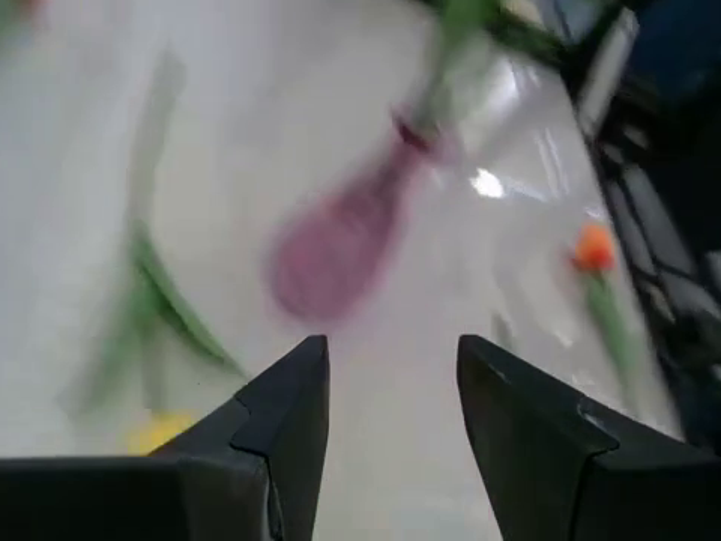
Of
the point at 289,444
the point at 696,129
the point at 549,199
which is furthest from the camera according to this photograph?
the point at 696,129

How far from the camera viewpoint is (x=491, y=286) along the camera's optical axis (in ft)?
1.38

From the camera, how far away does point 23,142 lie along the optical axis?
0.942 feet

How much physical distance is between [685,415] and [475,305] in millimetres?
223

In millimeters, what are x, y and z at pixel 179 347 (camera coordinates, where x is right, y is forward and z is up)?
(-100, 265, -43)

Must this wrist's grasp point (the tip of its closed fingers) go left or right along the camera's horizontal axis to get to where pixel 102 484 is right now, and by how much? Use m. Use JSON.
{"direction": "left", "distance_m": 0.026}

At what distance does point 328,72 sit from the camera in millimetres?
465

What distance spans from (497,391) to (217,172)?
1.001 feet

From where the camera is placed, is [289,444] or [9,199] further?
[9,199]

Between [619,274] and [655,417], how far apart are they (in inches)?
6.13

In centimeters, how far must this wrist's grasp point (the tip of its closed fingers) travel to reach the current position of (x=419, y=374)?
23.7

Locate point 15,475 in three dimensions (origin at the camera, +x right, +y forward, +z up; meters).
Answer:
(-0.025, 0.034, -0.015)

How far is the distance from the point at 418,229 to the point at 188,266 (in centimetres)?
19.8

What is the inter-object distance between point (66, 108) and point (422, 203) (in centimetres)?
28.1

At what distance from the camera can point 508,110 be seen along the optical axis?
599 millimetres

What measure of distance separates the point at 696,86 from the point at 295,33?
25.41 inches

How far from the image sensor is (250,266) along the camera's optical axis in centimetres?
32.0

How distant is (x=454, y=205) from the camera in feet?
1.50

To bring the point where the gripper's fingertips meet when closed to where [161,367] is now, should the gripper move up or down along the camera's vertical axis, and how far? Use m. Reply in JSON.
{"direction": "down", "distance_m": 0.032}

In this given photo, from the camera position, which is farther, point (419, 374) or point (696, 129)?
point (696, 129)

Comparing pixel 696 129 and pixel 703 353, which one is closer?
pixel 703 353

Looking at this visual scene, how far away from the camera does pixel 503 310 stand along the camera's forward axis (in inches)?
16.26

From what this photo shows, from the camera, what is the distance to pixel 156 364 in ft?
0.84

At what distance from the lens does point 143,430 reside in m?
0.23

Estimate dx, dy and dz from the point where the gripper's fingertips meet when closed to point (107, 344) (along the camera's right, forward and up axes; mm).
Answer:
(-139, 139, -19)

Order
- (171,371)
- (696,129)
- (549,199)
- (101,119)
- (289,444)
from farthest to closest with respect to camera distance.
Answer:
(696,129)
(549,199)
(101,119)
(171,371)
(289,444)

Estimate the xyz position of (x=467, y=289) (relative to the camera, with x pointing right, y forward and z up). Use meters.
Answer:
(0.089, 0.407, -0.016)
